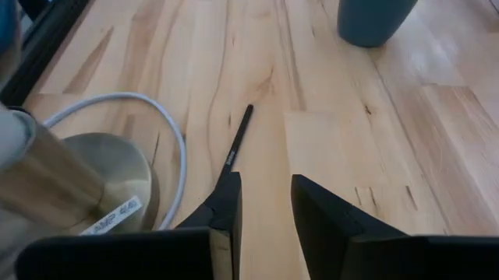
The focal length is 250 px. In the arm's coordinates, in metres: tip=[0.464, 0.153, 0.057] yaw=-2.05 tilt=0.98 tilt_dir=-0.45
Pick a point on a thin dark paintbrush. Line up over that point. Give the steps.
Thin dark paintbrush: at (238, 141)
Going straight down, the gripper lands at: (271, 231)
Gap right in the picture: about -0.023 m
Gap up in the picture: about 0.067 m
Picture right, in the arm's axes = (cos(yaw), sin(yaw)) = (cos(-2.05), sin(-2.05)) = (-0.461, -0.887)
Picture up, in the arm's axes = (-sin(yaw), cos(yaw)) = (0.887, -0.461)
Move = gap right * picture right + gap up * picture up = -0.023 * (-0.461, -0.887) + 0.067 * (0.887, -0.461) = (0.070, -0.010) m
New position = tip + move = (0.464, 0.153) + (0.070, -0.010) = (0.534, 0.143) m
Distance to move = sqrt(0.070^2 + (-0.010)^2) = 0.071 m
Lined up already (within 0.02 m)? 0.071 >= 0.02, so no
